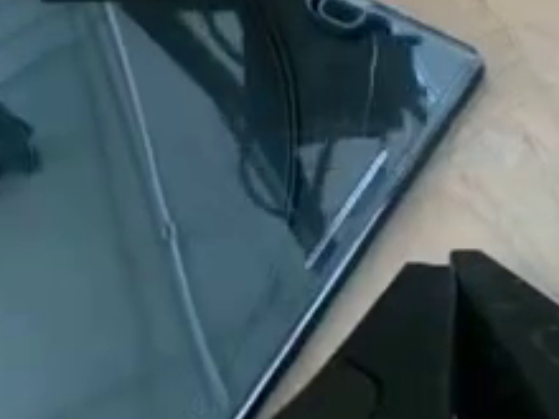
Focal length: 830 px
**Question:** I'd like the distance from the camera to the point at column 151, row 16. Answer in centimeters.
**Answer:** 13.8 cm.

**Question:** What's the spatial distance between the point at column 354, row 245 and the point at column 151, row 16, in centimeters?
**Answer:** 5.4 cm.

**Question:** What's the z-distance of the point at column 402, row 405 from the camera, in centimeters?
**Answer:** 6.6 cm.

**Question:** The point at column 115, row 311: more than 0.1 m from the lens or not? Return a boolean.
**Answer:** True

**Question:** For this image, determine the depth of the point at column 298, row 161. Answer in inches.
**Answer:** 4.8 in.

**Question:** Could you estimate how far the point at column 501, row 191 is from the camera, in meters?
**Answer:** 0.104 m.

